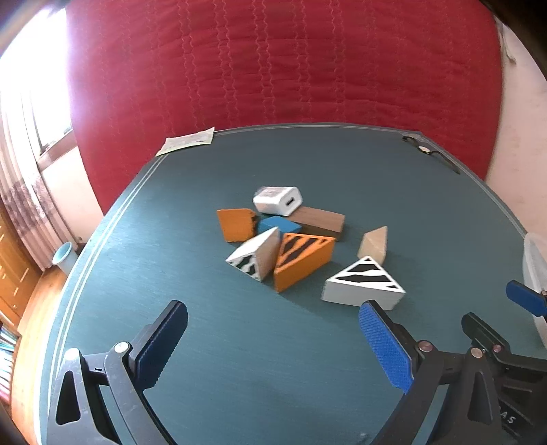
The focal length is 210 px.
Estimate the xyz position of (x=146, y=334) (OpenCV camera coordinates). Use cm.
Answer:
(-5.4, 4.0, 7.0)

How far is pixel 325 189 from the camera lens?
26.7 centimetres

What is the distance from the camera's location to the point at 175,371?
0.120 m

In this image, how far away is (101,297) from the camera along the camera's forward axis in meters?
0.163

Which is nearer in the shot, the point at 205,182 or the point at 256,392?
the point at 256,392

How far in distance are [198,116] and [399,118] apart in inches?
23.43

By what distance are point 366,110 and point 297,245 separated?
0.553 metres

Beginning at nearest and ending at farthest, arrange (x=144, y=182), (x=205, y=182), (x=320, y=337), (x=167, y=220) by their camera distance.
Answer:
(x=320, y=337) → (x=167, y=220) → (x=205, y=182) → (x=144, y=182)

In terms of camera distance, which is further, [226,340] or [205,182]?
[205,182]

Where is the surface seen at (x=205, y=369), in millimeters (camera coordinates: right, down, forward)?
(-49, 90, 123)

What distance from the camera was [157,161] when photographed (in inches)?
15.85

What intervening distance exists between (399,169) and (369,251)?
242mm

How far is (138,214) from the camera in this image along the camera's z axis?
0.862 feet

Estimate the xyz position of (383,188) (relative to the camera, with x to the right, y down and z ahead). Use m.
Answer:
(0.154, -0.073, 0.265)

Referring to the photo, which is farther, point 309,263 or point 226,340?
point 309,263

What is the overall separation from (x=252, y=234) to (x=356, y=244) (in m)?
0.102

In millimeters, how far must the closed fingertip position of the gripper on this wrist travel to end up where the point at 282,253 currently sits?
36

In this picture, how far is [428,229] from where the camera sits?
20.3cm

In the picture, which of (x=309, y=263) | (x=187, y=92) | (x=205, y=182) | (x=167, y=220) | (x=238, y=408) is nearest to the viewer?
(x=238, y=408)

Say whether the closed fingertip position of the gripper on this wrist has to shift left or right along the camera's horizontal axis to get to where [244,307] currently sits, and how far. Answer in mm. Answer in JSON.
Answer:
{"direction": "left", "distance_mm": 23}

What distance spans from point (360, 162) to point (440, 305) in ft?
0.878

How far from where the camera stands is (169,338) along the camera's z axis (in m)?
0.082

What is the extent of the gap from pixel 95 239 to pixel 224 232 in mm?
220

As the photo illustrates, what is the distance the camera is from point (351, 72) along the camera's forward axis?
41.1 centimetres

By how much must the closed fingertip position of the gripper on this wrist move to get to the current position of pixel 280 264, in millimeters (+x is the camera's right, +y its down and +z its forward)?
(4, -18, 19)

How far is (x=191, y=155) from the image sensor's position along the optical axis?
0.393m

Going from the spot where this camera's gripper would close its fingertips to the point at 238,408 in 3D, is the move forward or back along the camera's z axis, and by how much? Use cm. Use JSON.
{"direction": "back", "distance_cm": 2.7}
